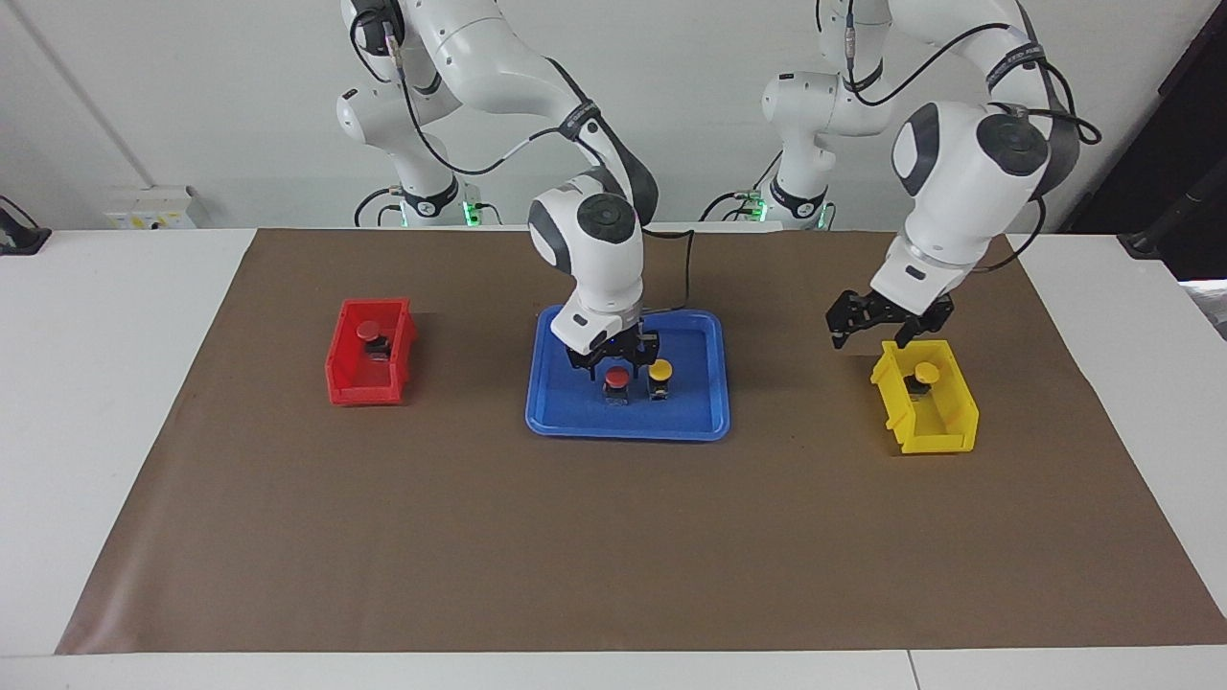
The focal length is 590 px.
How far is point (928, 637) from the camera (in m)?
0.796
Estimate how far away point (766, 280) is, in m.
1.175
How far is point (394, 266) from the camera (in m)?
1.174
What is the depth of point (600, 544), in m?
0.864
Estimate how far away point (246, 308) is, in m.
1.108
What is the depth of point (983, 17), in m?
0.689
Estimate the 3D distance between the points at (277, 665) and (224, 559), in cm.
17.9
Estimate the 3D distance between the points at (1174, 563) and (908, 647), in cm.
44.9
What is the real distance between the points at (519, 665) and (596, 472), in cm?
28.7
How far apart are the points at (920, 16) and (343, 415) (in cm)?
100.8
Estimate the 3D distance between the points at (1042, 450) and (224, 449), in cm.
133.0
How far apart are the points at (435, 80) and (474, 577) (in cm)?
84.9
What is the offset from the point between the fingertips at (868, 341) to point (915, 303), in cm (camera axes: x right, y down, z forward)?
-3.4, -4.1, -19.7
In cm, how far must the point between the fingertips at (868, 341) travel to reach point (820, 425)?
20.5
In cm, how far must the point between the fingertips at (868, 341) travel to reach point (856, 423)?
20.7
